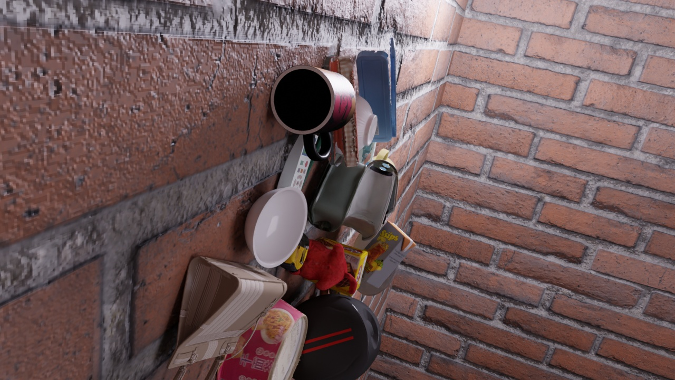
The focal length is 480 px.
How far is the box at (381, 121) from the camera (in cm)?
107.1
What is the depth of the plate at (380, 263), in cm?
110.2
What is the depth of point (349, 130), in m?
0.750
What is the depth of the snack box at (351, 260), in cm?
97.6
